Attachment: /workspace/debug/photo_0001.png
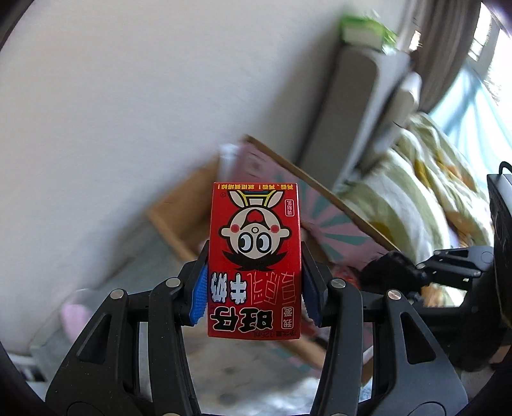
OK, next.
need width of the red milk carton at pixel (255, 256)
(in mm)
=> 49mm
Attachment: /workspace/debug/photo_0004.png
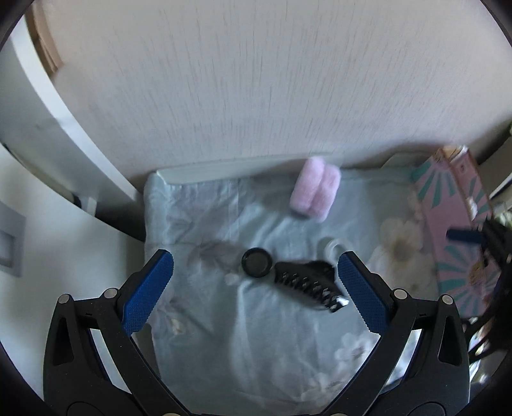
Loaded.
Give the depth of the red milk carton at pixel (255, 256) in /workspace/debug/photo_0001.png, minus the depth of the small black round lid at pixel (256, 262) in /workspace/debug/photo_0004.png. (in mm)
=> -130mm
